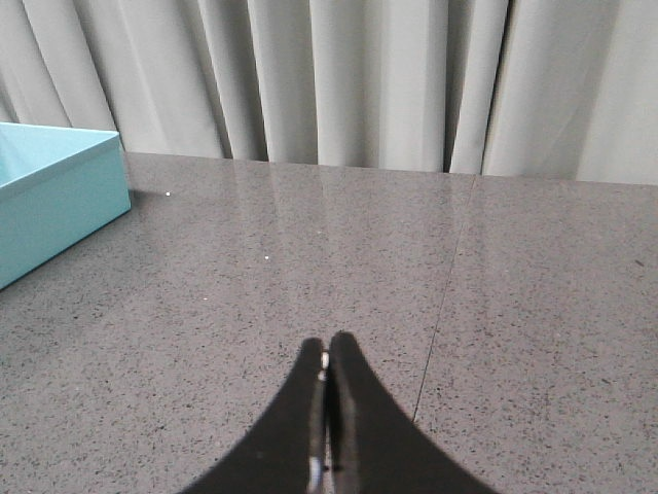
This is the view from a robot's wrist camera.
<question>Check which of the surface at (541, 367) and the surface at (233, 90) is farther from the camera.</question>
<answer>the surface at (233, 90)</answer>
<question>the depth at the surface at (387, 285)? No need to be exact.</question>
<answer>484 mm</answer>
<question>Can you tell how far the surface at (57, 306) is from the camera? No need to be exact.</question>
<answer>495 mm</answer>
<question>dist the surface at (387, 285) to the surface at (251, 28)? No need to be exact.</question>
<answer>443 mm</answer>
